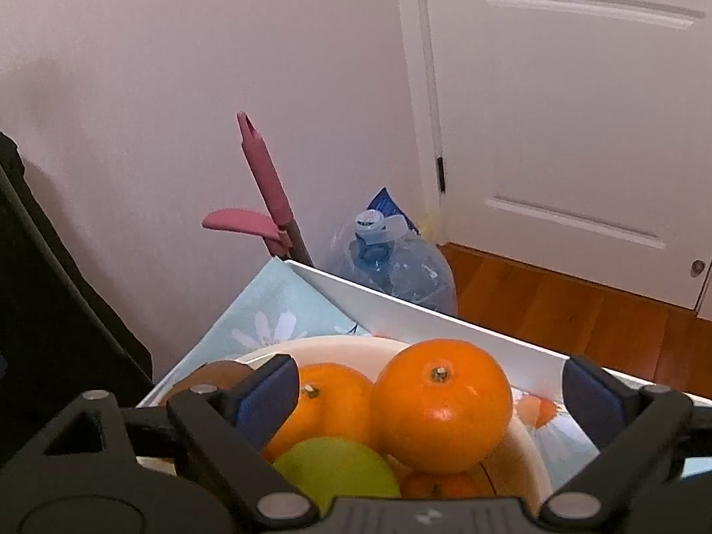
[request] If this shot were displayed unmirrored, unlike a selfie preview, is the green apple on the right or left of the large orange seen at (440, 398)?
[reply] left
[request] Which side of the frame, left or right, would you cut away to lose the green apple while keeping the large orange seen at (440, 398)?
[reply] left
